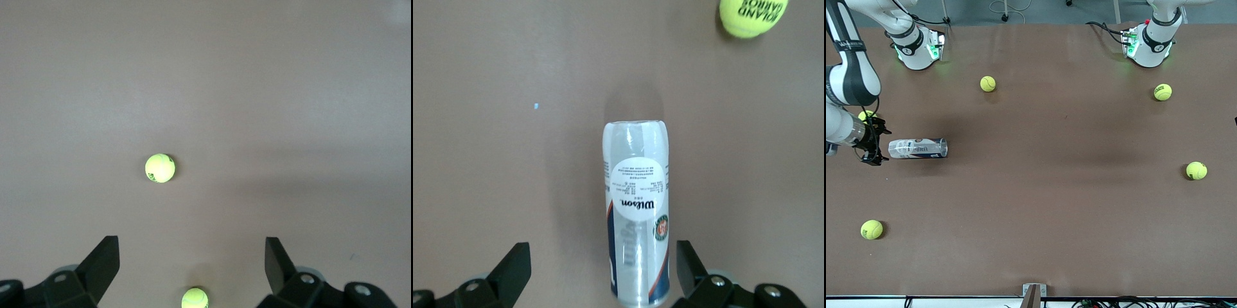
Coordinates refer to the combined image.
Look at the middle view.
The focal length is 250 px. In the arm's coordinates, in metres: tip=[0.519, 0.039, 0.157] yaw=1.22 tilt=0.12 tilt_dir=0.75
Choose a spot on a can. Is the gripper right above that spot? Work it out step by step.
Can: pixel (636, 218)
Going straight down, the gripper lands at: (596, 179)
Offset right in the image ≈ 0.039 m
Offset up in the image ≈ -0.026 m
Image right, in the arm's axes = (cos(yaw), sin(yaw)) = (cos(1.22), sin(1.22)) = (0.344, 0.939)
Image up, in the arm's axes = (-sin(yaw), cos(yaw)) = (-0.939, 0.344)
Move = offset right × image right + offset up × image up = 0.039 × (0.344, 0.939) + (-0.026) × (-0.939, 0.344) = (0.038, 0.028) m
Target = tip + move = (0.519, 0.039) + (0.038, 0.028) = (0.557, 0.067) m
Distance to move = √(0.038² + 0.028²) = 0.047 m
Lined up (within 0.02 m)? 0.047 ≥ 0.02, so no
